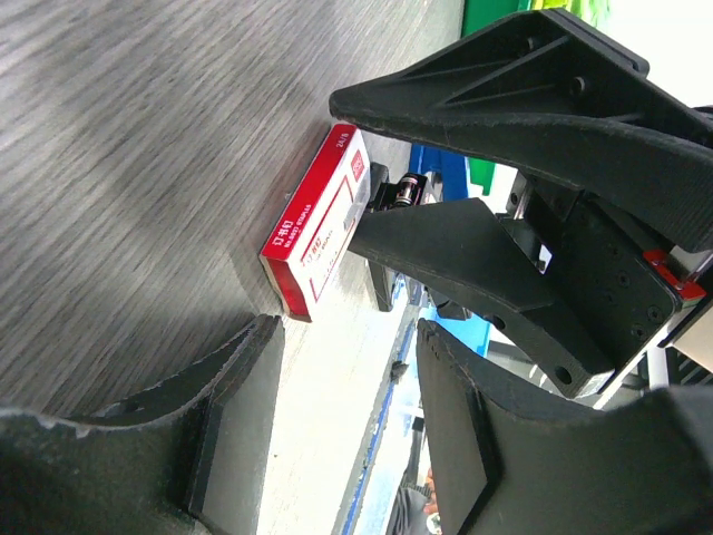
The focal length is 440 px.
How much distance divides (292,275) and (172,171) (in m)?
0.058

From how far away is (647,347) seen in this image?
0.472 ft

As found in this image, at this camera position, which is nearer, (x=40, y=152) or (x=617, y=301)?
(x=40, y=152)

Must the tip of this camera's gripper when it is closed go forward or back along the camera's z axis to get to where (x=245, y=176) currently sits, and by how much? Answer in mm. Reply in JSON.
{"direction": "back", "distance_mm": 27}

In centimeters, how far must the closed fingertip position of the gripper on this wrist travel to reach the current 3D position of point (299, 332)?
4.5

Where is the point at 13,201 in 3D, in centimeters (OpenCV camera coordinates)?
(-5.1, -1.0, 6.4)

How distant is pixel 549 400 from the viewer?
0.077 metres

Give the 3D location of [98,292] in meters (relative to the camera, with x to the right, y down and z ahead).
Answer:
(-0.049, 0.004, 0.082)

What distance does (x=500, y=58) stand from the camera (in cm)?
15.8

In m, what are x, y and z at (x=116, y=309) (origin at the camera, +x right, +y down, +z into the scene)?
(-0.048, 0.008, 0.087)

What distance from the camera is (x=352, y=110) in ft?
0.478

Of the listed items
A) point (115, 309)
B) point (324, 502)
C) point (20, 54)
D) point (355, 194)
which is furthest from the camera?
point (324, 502)

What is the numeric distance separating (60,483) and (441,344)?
8.5 centimetres

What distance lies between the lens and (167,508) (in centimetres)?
6.4

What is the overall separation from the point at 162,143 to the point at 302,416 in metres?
0.161

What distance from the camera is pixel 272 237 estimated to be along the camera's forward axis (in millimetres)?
143

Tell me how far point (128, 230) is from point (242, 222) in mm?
42

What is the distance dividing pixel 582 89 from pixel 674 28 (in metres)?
1.002

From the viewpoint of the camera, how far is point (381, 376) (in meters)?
0.426

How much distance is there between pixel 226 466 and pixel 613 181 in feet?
0.380

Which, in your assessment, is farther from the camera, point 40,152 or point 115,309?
point 115,309

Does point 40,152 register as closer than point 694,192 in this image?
Yes

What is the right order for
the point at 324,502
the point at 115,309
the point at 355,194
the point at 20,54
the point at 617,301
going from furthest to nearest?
the point at 324,502, the point at 355,194, the point at 617,301, the point at 115,309, the point at 20,54

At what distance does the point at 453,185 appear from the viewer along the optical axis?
34.1 cm

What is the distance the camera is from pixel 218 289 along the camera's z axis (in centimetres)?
12.2

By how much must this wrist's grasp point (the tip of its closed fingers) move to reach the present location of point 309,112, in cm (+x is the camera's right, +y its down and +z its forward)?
(-1.4, -7.3, 0.3)

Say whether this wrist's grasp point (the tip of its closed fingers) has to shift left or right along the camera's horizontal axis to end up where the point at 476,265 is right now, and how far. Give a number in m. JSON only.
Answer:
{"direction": "right", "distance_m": 0.053}
